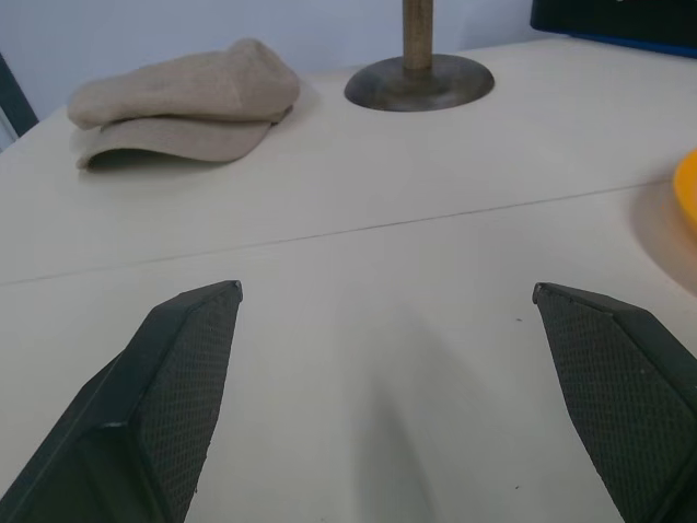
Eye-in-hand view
Question: In this photo, does point x=568, y=333 lie less than 0.16m from the point the shot was taken from?
Answer: Yes.

Question: Looking at this photo, what's the depth of point x=443, y=429, in metres?
Answer: 0.152

Question: How far is it from point x=568, y=333 over to point x=443, y=429, in metres?
Answer: 0.079

